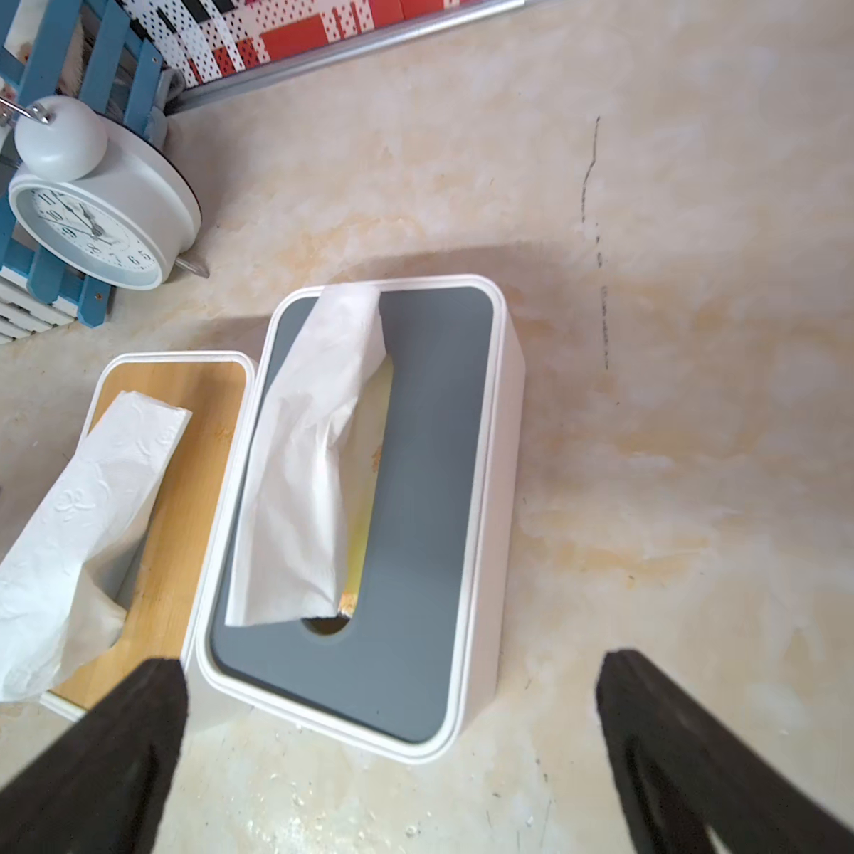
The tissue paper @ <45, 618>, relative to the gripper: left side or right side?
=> left
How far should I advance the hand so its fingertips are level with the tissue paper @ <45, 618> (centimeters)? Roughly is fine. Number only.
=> 8
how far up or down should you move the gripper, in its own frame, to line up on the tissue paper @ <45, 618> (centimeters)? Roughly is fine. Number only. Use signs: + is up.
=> -7
